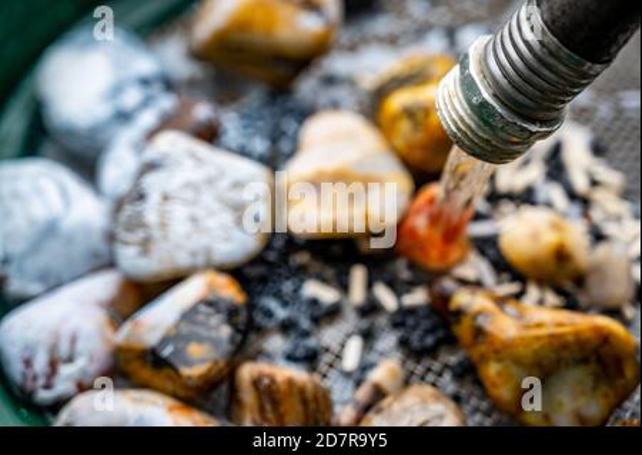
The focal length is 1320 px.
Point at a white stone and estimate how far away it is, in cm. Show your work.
Pixel: (191, 210)
Edges: (114, 248), (270, 171)
Apparent span = sqrt((270 - 114)^2 + (248 - 171)^2) = 174 px
True span ≈ 4.6 cm
Distance from the camera = focal length * true span / apparent span = 1320 * 4.6 / 174 = 34.9 cm
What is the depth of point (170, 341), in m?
0.328
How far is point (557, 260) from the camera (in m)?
0.347
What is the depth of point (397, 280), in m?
0.360
